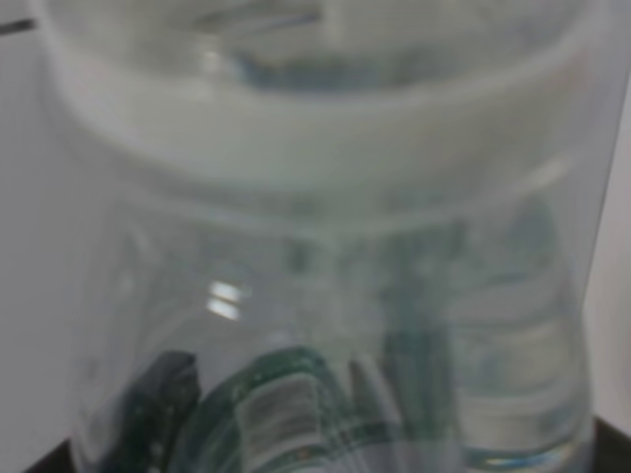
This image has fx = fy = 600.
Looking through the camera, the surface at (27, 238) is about 10.0 in away.
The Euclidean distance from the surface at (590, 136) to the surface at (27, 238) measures 11.1 in.
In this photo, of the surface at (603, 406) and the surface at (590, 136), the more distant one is the surface at (603, 406).
